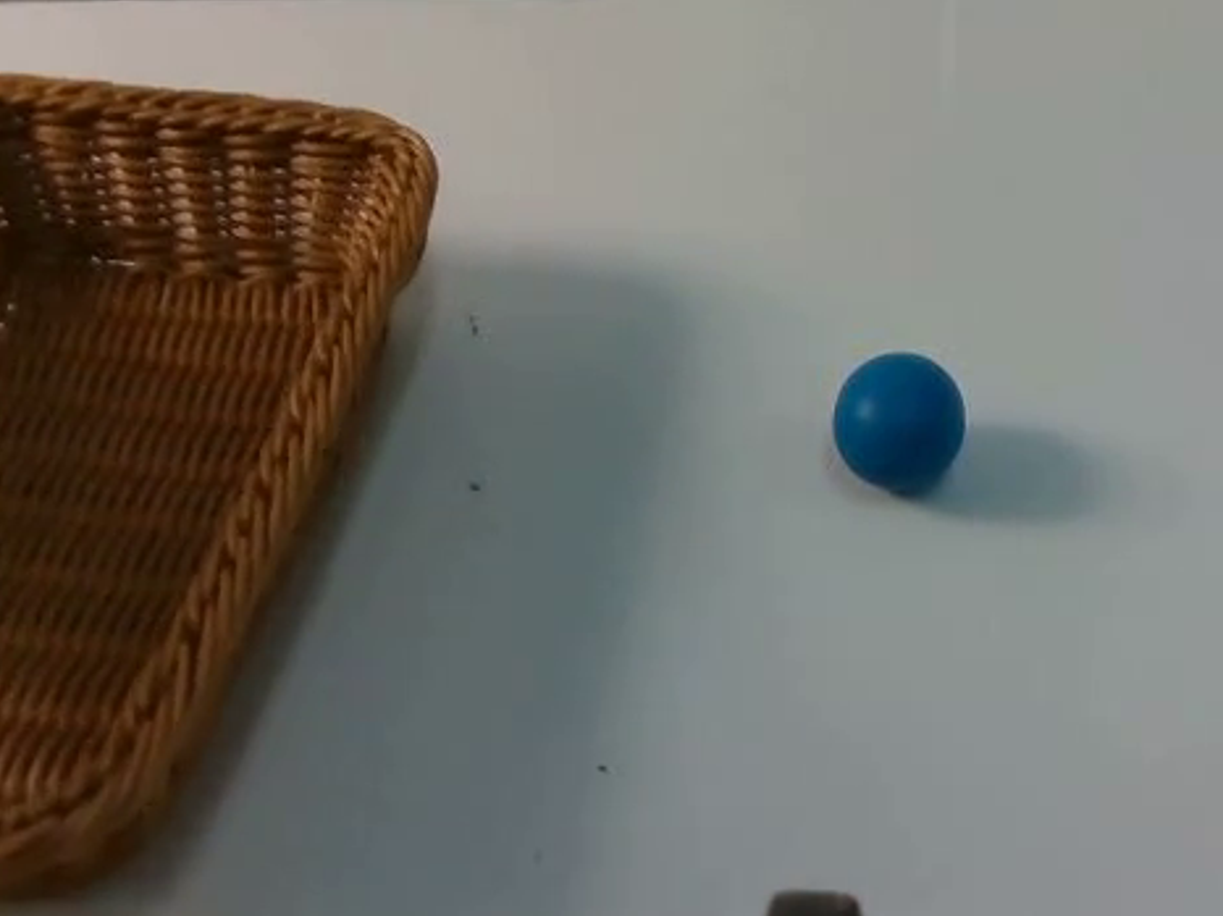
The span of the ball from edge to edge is four centimetres.
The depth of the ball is forty-eight centimetres.
